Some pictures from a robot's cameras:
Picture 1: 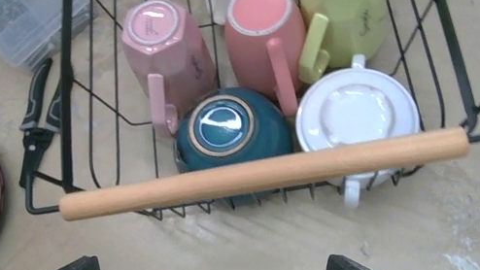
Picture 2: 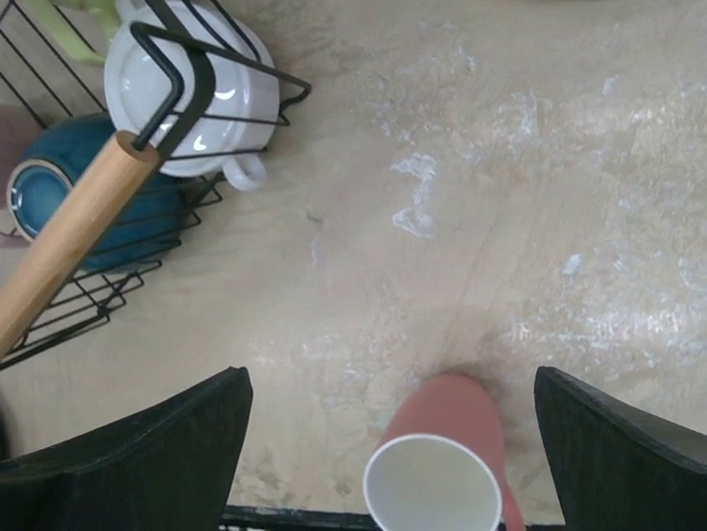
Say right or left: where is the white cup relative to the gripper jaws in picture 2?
Left
